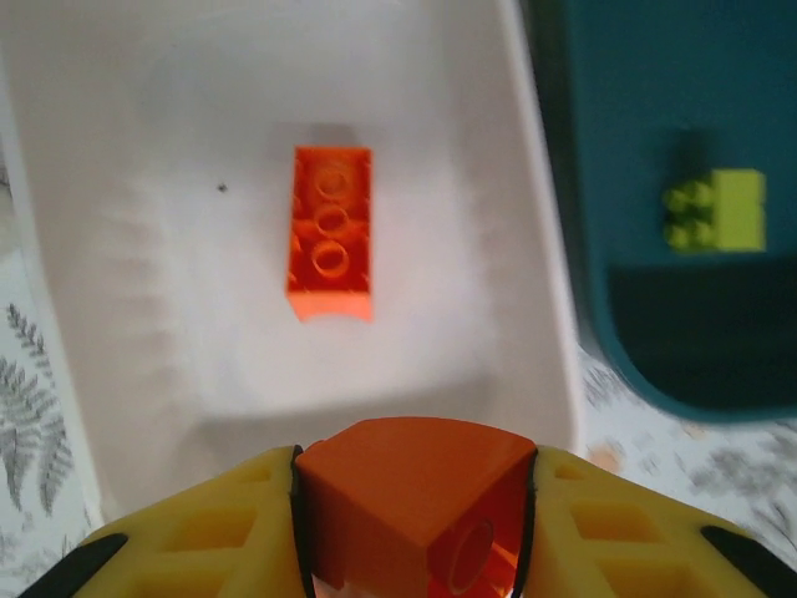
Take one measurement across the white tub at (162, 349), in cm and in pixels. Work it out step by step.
Physical size ≈ 16.1 cm
Edges: (43, 261), (551, 189)
Apparent size = √((551 - 43)² + (261 - 189)²) = 513 px
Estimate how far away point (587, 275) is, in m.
0.16
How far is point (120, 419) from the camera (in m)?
0.17
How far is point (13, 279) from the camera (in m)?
0.21
